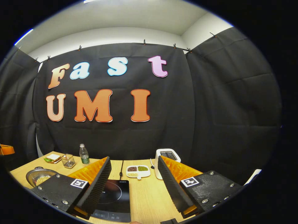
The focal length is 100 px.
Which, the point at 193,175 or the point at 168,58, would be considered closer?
the point at 193,175

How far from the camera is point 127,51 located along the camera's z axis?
0.801m

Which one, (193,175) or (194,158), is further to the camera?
(194,158)

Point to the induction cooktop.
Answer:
(115, 199)

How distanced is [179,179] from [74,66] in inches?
44.24

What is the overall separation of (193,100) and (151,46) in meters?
0.788

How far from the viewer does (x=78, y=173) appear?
2.75 inches

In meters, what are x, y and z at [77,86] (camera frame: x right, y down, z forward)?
(-0.626, -0.266, 0.680)

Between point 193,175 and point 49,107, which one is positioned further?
point 49,107

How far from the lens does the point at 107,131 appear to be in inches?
28.86

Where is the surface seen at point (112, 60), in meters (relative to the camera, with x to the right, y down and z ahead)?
(-0.317, -0.559, 0.766)

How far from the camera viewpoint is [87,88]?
706mm

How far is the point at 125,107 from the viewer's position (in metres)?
0.773

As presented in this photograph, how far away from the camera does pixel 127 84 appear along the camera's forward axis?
78.7 centimetres

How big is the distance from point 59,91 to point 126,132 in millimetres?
785

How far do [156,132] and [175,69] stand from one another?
0.701 metres

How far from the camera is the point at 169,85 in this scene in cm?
86.3

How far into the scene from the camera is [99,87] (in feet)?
2.407
